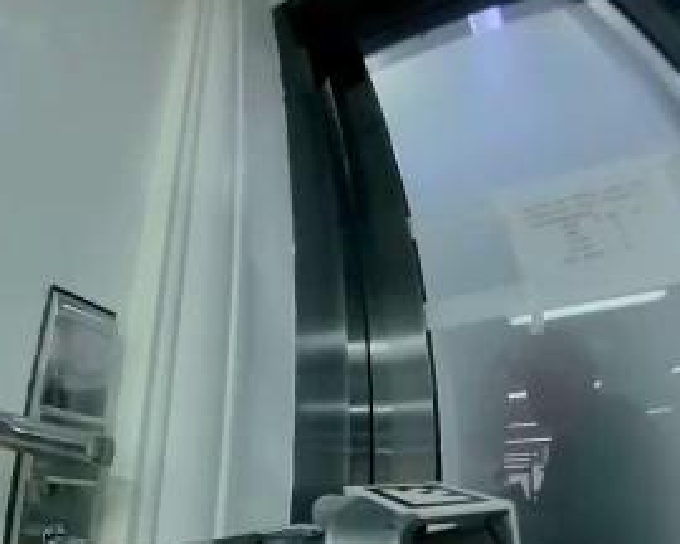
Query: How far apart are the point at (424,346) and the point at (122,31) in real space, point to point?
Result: The distance separating the point at (424,346) and the point at (122,31) is roughly 65.3 centimeters.
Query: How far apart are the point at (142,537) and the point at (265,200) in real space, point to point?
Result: The distance separating the point at (142,537) and the point at (265,200) is roughly 52.4 centimeters.
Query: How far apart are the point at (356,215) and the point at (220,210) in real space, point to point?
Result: The distance separating the point at (356,215) and the point at (220,210) is roughly 43.3 centimeters.
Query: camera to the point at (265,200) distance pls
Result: From where the picture was taken, the point at (265,200) is about 62.8 centimeters away.
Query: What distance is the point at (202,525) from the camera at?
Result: From where the picture was taken, the point at (202,525) is about 26.1 centimeters away.
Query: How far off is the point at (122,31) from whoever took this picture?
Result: In this image, the depth of the point at (122,31) is roughly 44.8 centimeters.
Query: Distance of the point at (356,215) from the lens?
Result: From the look of it, the point at (356,215) is 84.0 centimeters from the camera.
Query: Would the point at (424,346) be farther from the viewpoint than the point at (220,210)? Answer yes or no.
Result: yes
